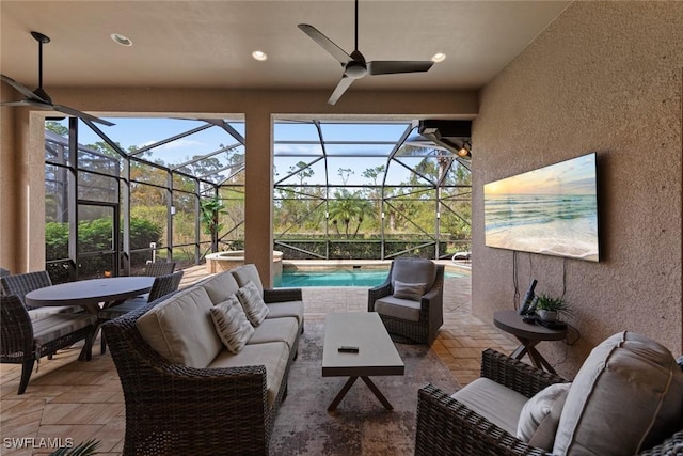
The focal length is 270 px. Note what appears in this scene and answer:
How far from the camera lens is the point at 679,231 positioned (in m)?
1.69

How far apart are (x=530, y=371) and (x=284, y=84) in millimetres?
4131

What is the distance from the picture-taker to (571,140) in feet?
8.05

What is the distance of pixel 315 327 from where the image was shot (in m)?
3.75

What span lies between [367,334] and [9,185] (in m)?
5.13

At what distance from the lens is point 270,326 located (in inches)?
99.3

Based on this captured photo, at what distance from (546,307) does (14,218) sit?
653 cm

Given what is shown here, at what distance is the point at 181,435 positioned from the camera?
5.01 ft

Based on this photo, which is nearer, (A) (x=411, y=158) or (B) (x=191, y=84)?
(B) (x=191, y=84)

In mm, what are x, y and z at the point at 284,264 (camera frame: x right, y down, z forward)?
(-1943, 1235, 9250)

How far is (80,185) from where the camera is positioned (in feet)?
15.8

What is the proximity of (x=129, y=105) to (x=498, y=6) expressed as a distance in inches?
185

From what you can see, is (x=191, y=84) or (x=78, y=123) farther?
(x=78, y=123)

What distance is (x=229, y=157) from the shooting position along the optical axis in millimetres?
8703

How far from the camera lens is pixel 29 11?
2.50 metres

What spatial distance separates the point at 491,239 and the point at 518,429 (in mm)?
2780

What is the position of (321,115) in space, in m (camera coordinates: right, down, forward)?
(-0.30, -1.68, 4.07)

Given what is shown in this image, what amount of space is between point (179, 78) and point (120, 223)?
12.6ft

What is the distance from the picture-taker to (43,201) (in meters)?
4.01

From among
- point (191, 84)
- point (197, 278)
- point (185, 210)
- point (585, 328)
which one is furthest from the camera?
point (185, 210)

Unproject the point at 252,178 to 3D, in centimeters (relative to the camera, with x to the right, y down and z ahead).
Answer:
(-130, -71, 396)

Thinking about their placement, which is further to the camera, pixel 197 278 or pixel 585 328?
pixel 197 278

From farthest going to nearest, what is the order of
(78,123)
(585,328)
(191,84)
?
(78,123) → (191,84) → (585,328)
